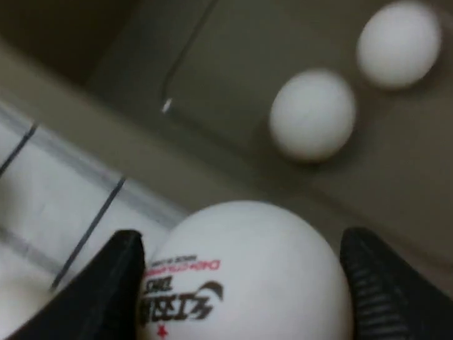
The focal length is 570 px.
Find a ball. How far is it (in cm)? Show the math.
Pixel: (244, 281)
Opposite edges: (146, 270), (342, 270)
Apparent span = 342 − 146 = 196 px
True span ≈ 3.4 cm
Depth = focal length × true span ÷ apparent span = 570 × 3.4 ÷ 196 = 9.9 cm
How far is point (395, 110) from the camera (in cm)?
30.3
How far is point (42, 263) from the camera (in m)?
0.243
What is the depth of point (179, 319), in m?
0.089
